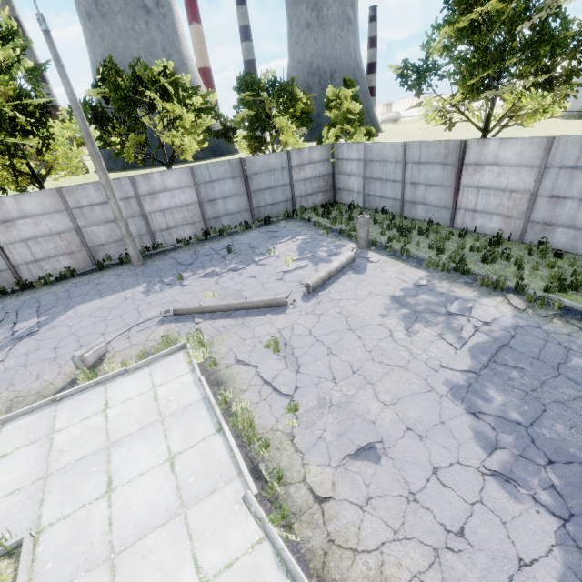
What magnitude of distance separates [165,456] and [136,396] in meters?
1.92

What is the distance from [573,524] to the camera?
12.6 feet

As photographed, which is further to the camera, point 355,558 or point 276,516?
point 276,516

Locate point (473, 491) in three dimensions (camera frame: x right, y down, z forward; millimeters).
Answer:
(2695, 2964, 4301)

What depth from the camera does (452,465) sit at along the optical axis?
15.2 feet

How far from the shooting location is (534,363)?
6246 mm

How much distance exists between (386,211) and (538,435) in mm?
13610

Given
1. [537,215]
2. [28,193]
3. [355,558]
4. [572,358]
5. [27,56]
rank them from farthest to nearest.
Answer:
[27,56], [28,193], [537,215], [572,358], [355,558]

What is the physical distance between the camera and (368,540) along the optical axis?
12.9 ft

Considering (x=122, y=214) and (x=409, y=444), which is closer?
(x=409, y=444)

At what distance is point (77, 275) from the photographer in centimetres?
1350

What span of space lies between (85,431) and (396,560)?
236 inches

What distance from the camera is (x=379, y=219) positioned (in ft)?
52.5

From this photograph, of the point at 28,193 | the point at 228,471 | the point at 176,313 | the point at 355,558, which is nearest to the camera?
the point at 355,558

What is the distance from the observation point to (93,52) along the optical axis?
63.7 metres

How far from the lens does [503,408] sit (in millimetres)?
5402

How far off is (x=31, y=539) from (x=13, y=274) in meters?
12.7

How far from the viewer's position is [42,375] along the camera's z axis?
7.64m

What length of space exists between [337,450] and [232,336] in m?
4.26

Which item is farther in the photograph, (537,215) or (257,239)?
(257,239)

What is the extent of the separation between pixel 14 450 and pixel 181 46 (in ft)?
290

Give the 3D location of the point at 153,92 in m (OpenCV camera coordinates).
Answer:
(-7.94, -11.45, 16.77)

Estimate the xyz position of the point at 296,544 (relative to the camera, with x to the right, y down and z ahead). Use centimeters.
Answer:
(7, 347, 398)
